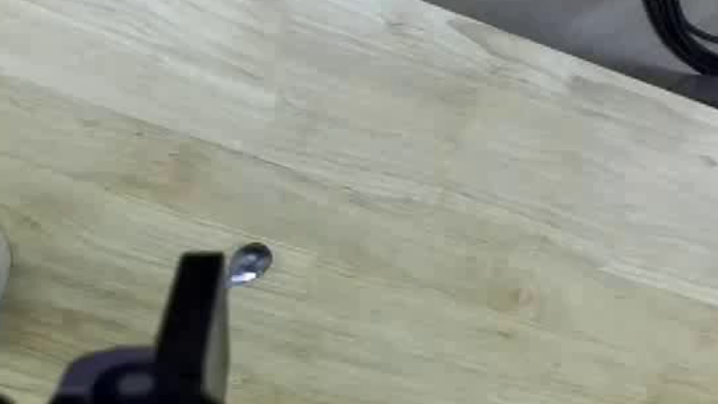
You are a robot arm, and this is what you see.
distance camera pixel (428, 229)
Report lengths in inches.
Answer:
27.4
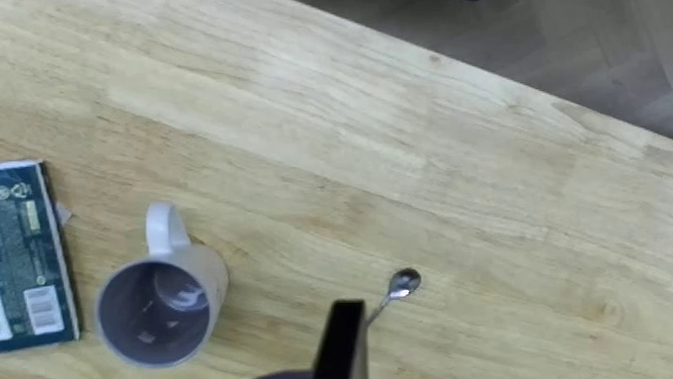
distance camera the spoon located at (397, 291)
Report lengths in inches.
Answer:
26.3
